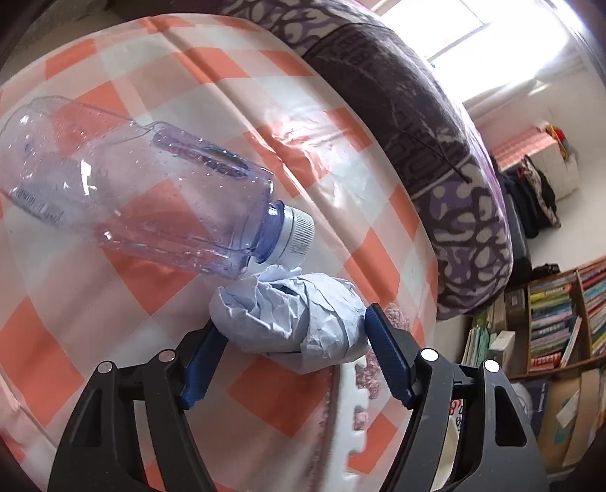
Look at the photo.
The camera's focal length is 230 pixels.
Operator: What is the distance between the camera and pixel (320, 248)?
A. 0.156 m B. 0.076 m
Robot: A.
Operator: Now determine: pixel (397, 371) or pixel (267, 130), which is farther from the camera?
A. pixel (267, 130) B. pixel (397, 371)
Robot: A.
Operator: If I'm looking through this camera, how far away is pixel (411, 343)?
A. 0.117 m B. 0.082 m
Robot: B.
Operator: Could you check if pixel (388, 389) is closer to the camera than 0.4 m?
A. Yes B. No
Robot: A.
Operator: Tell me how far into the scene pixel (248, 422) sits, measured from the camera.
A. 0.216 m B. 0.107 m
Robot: B.
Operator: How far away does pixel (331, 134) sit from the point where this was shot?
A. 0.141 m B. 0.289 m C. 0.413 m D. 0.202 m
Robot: D.
